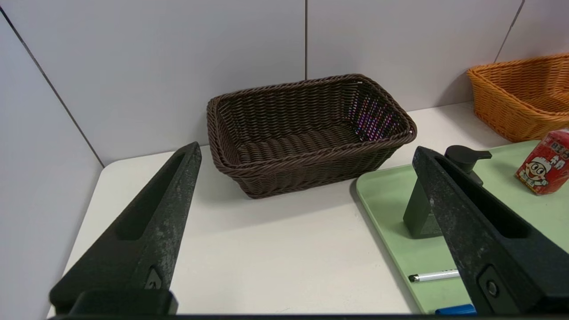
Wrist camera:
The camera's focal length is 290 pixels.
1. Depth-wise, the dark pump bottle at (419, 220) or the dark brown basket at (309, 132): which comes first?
dark pump bottle
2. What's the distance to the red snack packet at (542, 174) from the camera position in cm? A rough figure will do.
41
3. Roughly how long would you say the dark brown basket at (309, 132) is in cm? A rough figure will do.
29
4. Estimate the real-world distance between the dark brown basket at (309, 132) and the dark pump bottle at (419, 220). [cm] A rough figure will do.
27
